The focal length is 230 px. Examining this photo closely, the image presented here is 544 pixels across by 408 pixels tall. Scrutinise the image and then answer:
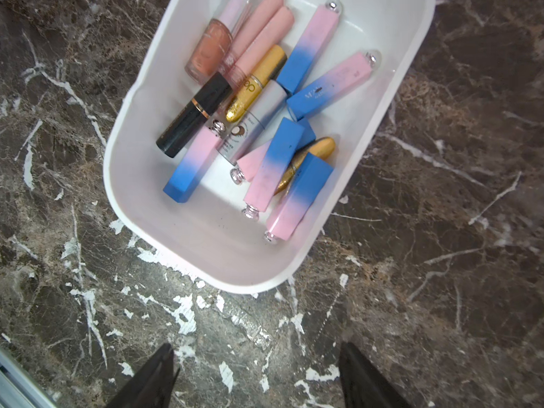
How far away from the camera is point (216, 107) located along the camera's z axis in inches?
7.71

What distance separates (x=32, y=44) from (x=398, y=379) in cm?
50.0

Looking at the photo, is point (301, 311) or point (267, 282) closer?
point (267, 282)

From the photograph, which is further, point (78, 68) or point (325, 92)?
point (78, 68)

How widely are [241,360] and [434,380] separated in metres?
0.171

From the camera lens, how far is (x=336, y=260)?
216mm

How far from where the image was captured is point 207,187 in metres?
0.224

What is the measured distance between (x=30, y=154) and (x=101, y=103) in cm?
10.4

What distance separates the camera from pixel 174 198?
20.6cm

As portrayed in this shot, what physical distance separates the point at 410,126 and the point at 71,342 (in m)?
0.404

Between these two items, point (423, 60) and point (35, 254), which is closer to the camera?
point (423, 60)

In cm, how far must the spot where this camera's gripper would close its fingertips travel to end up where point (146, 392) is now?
4.3

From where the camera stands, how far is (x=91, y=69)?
0.774ft

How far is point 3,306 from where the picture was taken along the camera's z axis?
246mm

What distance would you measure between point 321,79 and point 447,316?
0.217 meters

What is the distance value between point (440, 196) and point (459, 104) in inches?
2.94

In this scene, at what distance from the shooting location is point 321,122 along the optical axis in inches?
8.41

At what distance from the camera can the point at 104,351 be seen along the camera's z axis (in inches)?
9.27

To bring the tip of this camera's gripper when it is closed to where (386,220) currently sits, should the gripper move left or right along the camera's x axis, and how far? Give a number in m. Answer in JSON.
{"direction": "right", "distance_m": 0.108}

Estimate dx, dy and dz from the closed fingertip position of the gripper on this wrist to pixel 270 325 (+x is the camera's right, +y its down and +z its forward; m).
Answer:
(0.004, 0.058, 0.126)

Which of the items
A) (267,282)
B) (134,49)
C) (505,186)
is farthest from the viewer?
(134,49)

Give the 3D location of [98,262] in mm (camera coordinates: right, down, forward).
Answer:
(-191, 60, 236)

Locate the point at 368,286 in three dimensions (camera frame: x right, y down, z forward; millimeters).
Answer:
(86, 69, 214)

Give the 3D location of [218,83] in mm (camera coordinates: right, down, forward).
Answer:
(-46, -94, 188)

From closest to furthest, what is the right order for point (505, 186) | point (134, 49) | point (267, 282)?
point (267, 282) < point (505, 186) < point (134, 49)

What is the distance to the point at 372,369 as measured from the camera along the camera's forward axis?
0.076m

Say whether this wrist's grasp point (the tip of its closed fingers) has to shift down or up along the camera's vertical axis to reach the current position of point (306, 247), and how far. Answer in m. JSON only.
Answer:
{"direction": "up", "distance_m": 0.024}
